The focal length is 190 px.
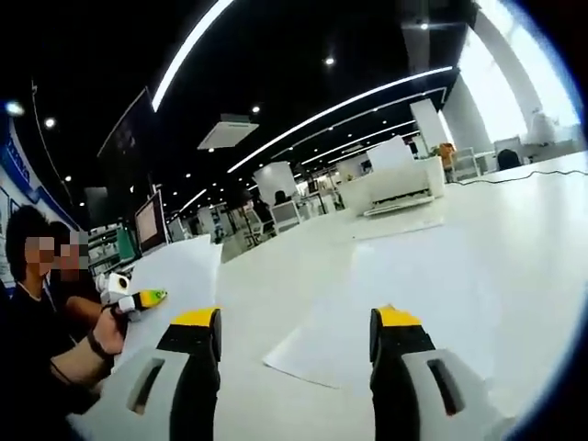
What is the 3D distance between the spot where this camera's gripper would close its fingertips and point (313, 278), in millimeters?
223

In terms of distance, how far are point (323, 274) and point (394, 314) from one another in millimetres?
265

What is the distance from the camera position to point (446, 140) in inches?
146.92

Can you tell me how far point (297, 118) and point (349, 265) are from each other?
14.212 feet

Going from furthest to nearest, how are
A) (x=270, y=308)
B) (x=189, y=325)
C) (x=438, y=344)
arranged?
(x=270, y=308) > (x=438, y=344) > (x=189, y=325)

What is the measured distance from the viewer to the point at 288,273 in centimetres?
41.6

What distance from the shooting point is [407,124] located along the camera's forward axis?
469.2cm

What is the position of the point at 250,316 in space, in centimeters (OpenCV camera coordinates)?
(-7.0, 14.7, 27.5)

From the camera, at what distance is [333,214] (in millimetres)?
1070

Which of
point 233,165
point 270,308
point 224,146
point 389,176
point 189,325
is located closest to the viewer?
point 189,325

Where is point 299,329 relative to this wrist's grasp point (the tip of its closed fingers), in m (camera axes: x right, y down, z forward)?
(-0.005, 0.073, 0.082)

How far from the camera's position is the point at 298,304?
27.2 centimetres

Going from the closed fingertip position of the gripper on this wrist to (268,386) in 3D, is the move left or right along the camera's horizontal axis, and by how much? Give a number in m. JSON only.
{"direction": "left", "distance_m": 0.035}

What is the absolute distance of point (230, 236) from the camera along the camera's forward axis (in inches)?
198.03

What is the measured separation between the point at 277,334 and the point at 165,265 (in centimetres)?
23.9

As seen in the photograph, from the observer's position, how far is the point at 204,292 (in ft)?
0.809

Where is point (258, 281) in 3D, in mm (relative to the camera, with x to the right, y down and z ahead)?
(-82, 134, 425)

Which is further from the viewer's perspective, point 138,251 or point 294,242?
point 138,251

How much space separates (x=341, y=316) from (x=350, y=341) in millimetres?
47

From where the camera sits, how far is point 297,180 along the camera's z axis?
5808 millimetres

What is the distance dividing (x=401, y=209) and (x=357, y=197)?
7.41 inches

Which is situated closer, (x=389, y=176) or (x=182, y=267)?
(x=182, y=267)

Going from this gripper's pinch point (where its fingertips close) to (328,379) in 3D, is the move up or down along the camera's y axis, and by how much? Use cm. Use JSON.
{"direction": "down", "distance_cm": 7.6}

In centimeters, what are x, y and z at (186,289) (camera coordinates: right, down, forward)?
(-16.4, 10.2, 25.1)

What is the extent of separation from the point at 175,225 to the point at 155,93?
2.686 metres

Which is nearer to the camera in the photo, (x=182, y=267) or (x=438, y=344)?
(x=438, y=344)

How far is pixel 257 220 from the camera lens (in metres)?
3.795
